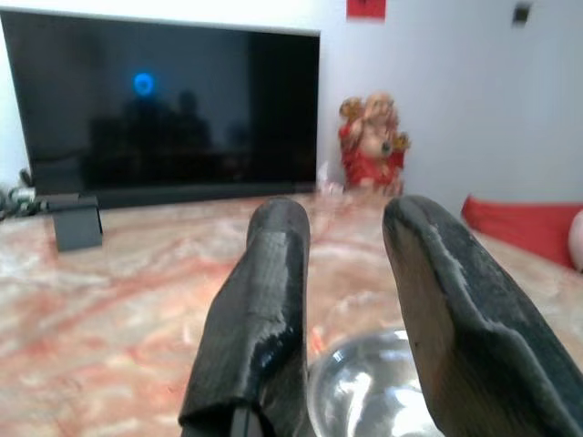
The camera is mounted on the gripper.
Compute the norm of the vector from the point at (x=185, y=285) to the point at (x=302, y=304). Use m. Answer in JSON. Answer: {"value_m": 0.435}
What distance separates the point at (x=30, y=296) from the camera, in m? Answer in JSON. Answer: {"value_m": 0.447}
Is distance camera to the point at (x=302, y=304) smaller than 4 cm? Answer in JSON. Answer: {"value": false}
